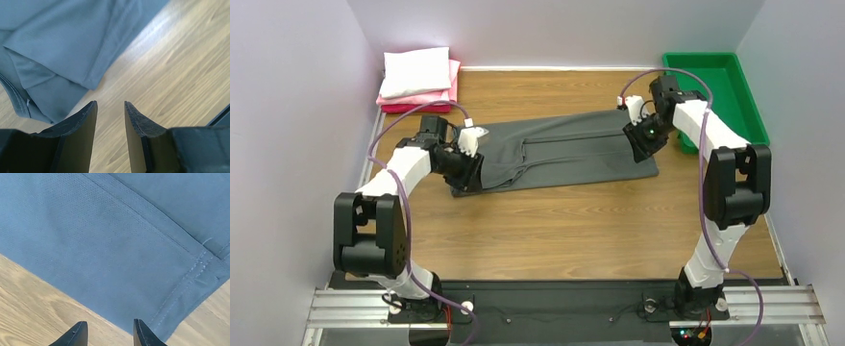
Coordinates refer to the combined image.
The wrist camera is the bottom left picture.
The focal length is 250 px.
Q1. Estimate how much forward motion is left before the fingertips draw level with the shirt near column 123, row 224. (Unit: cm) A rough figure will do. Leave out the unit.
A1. 7

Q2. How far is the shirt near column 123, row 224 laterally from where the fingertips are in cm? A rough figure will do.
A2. right: 1

